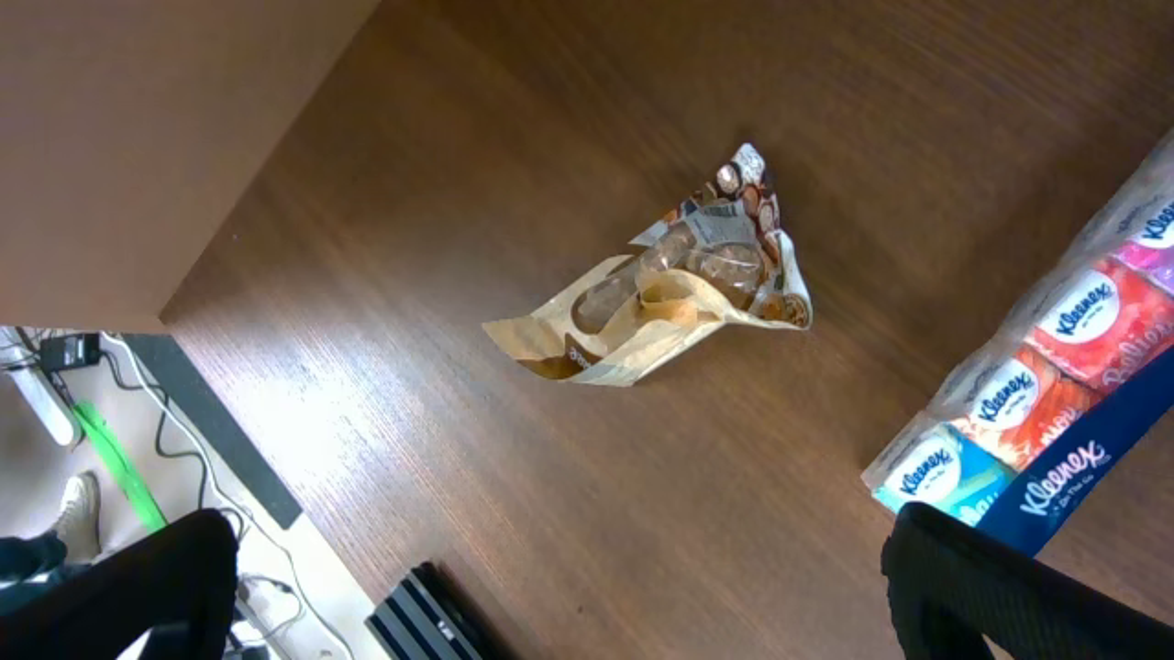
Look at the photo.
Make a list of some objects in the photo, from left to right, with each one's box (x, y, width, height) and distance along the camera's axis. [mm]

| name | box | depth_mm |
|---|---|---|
| white power strip | [0, 326, 83, 120] | 1948 |
| black power adapter | [39, 334, 62, 40] | 1921 |
| green strap | [73, 402, 94, 130] | 1850 |
| crumpled snack wrapper | [482, 145, 331, 242] | 347 |
| Kleenex tissue pack | [862, 134, 312, 422] | 290 |

